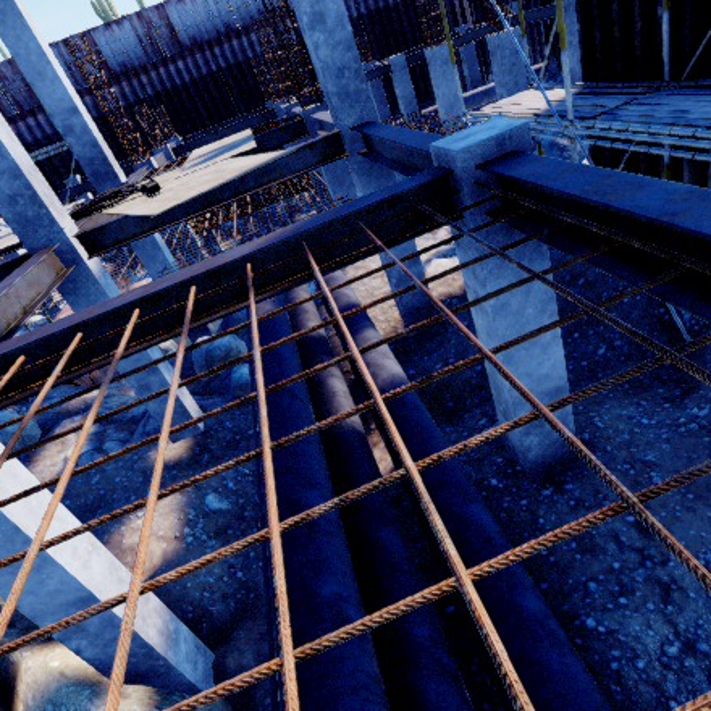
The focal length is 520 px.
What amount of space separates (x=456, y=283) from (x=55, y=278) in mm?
6892

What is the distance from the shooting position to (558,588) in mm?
4336

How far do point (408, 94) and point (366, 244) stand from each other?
814 inches

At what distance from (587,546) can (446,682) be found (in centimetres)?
196

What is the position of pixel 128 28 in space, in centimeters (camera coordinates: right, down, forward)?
(-1165, -1690, 3019)

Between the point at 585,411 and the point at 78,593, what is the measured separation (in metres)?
5.87

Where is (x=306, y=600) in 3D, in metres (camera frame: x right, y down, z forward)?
(-0.34, 1.76, 3.60)

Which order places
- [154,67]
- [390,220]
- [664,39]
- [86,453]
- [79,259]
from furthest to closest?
[154,67], [86,453], [79,259], [664,39], [390,220]

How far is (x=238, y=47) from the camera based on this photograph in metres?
29.3

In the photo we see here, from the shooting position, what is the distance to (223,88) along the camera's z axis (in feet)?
97.8

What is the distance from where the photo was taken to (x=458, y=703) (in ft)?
10.9

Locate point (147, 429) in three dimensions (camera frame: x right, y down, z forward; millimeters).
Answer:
(-4286, 1598, 11170)

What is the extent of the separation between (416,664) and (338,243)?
321 cm

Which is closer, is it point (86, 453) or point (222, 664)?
point (222, 664)

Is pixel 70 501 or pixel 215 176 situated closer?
pixel 215 176

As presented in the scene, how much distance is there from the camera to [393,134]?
643 centimetres

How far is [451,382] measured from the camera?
844cm

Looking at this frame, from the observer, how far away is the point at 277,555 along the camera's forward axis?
57.8 inches

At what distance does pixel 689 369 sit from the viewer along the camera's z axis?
1.50m

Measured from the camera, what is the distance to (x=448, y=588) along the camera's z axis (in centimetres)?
122

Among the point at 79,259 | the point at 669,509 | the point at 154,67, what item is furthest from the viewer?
the point at 154,67

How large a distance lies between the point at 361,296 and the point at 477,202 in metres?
8.57

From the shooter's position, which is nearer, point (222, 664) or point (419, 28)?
point (222, 664)
